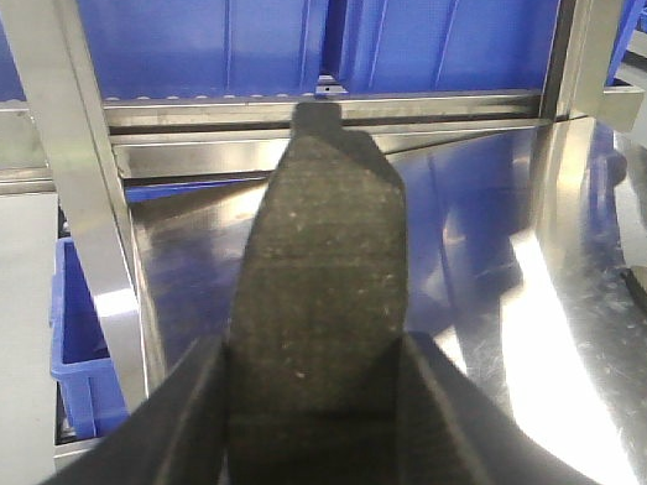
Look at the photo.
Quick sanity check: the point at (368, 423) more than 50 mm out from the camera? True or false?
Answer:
True
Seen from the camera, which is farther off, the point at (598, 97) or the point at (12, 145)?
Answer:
Comparing how far the point at (598, 97) and the point at (12, 145) are from the camera, the farther is the point at (598, 97).
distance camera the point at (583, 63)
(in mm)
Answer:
The depth of the point at (583, 63) is 769 mm.
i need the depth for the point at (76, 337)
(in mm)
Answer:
The range from the camera to the point at (76, 337) is 957 mm.
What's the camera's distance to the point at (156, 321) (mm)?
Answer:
Measured from the camera, the point at (156, 321) is 507 mm away.
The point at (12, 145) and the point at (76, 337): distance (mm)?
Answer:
The vector from the point at (12, 145) to the point at (76, 337) has a length of 417 mm.
